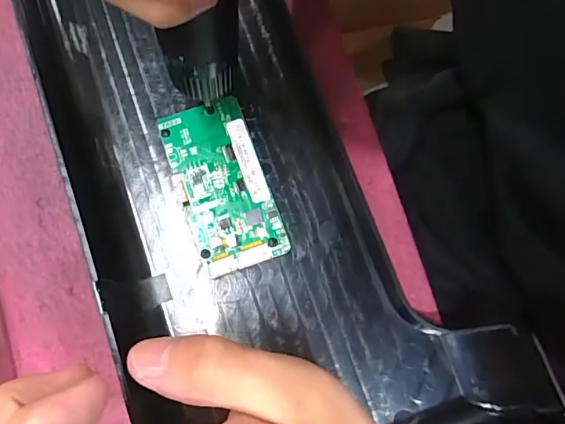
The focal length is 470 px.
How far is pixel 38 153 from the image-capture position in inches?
10.49

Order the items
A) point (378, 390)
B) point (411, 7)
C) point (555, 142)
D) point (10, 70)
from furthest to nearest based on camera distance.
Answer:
point (411, 7), point (555, 142), point (10, 70), point (378, 390)

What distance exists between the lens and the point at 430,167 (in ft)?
1.43

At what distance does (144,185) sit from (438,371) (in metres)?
0.19

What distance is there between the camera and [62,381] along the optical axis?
135 millimetres

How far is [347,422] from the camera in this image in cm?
14.7

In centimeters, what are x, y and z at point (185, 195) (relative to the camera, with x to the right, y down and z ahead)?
(-5.4, -0.9, 25.5)

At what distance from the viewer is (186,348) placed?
0.14 meters

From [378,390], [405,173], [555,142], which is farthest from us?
[405,173]

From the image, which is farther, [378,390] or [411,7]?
[411,7]

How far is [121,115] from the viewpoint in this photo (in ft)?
0.85

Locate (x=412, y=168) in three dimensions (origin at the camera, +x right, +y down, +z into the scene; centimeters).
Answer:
(12.1, -4.0, 44.1)

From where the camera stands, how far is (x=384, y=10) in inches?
33.37

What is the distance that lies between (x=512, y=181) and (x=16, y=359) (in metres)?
0.33

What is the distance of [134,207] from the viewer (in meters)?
0.26

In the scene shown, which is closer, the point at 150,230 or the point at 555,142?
the point at 150,230

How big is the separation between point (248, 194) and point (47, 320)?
129 mm

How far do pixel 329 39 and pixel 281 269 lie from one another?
0.14 metres

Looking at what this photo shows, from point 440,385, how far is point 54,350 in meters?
0.20

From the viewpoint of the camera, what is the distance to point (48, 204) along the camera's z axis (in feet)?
0.86

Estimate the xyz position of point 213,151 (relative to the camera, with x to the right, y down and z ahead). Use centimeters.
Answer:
(-3.9, -3.4, 26.0)

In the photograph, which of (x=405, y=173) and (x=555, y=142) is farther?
(x=405, y=173)

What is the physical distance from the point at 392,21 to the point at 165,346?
85.5 centimetres
